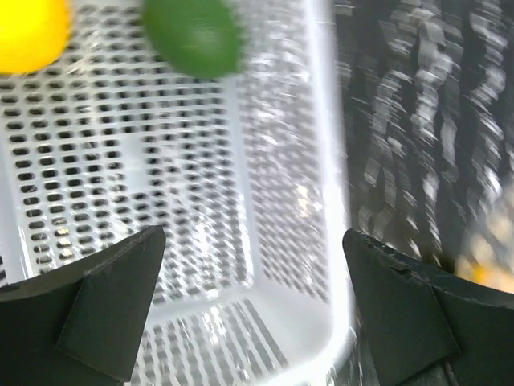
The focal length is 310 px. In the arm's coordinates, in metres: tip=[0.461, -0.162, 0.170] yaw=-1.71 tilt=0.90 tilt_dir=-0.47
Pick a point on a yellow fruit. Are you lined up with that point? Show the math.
Yellow fruit: pixel (34, 26)
Where the gripper would land if lowered vertically: (193, 212)
Error right in the picture ≈ -0.105 m
Error up in the picture ≈ 0.114 m
Picture right, in the arm's axes = (cos(yaw), sin(yaw)) = (cos(-1.71), sin(-1.71)) = (-0.139, -0.990)
Picture up, in the arm's axes = (-sin(yaw), cos(yaw)) = (0.990, -0.139)
Move = error right * picture right + error up * picture up = -0.105 * (-0.139, -0.990) + 0.114 * (0.990, -0.139) = (0.127, 0.088) m
Goal = tip + move = (0.461, -0.162) + (0.127, 0.088) = (0.588, -0.074) m
Distance to move = sqrt(0.127^2 + 0.088^2) = 0.155 m
Lined up (within 0.02 m)? 0.155 >= 0.02, so no
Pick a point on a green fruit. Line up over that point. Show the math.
Green fruit: pixel (195, 34)
Where the gripper would land if lowered vertically: (193, 212)
Error right in the picture ≈ -0.012 m
Error up in the picture ≈ 0.130 m
Picture right, in the arm's axes = (cos(yaw), sin(yaw)) = (cos(-1.71), sin(-1.71)) = (-0.139, -0.990)
Picture up, in the arm's axes = (-sin(yaw), cos(yaw)) = (0.990, -0.139)
Move = error right * picture right + error up * picture up = -0.012 * (-0.139, -0.990) + 0.130 * (0.990, -0.139) = (0.130, -0.006) m
Goal = tip + move = (0.461, -0.162) + (0.130, -0.006) = (0.591, -0.168) m
Distance to move = sqrt(0.130^2 + (-0.006)^2) = 0.130 m
Lined up before the move (within 0.02 m)? 0.130 >= 0.02, so no
